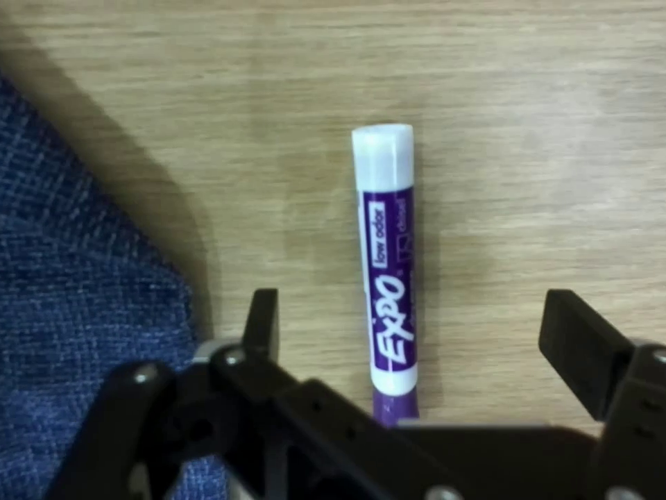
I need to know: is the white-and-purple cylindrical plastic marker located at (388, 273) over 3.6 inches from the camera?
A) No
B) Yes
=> B
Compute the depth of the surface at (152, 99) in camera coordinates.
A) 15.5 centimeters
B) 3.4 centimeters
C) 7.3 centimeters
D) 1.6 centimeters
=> A
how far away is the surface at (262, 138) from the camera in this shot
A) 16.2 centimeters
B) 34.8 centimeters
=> A
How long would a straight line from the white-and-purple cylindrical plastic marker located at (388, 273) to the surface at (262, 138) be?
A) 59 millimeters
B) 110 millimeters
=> A
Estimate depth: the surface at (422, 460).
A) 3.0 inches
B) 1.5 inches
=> A
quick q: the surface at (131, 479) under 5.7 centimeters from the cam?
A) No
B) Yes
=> A
